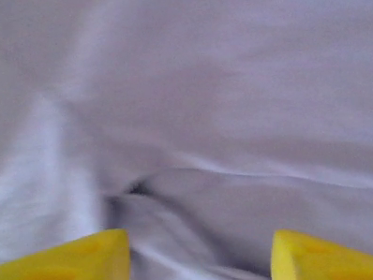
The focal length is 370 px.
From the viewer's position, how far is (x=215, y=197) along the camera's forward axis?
0.20 metres

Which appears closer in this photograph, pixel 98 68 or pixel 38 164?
pixel 98 68

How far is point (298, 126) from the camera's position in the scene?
177 millimetres

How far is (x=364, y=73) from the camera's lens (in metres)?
0.16

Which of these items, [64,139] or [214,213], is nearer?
[214,213]

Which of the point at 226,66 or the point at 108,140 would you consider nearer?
the point at 226,66

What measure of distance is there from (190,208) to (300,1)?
12.1cm

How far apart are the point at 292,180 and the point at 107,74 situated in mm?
114

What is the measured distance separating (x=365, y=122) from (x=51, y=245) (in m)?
0.20

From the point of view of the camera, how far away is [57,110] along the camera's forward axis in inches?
8.58

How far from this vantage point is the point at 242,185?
192 millimetres

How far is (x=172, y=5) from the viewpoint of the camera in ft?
0.60

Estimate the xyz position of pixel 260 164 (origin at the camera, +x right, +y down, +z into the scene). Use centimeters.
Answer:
(3.8, 1.2, 18.6)

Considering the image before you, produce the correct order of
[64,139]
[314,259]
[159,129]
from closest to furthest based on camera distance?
1. [314,259]
2. [159,129]
3. [64,139]

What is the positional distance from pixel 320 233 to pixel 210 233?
0.06 meters

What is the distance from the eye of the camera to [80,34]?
0.20 metres

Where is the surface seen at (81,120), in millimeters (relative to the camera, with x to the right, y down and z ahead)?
(-60, -12, 214)

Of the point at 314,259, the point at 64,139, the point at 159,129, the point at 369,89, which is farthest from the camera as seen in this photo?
the point at 64,139

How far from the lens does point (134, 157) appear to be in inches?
8.20

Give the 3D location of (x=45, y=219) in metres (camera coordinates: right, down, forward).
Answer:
(-0.088, 0.049, 0.236)

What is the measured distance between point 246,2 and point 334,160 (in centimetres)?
8.8

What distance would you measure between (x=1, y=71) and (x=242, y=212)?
166 mm

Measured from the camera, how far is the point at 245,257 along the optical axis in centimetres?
20.0
